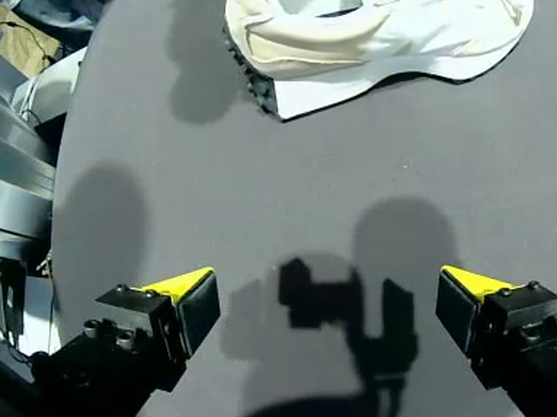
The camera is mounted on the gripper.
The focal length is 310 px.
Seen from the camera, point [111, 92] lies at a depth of 11.7 inches.
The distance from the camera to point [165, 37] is 11.7 inches.
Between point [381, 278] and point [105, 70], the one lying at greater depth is point [105, 70].
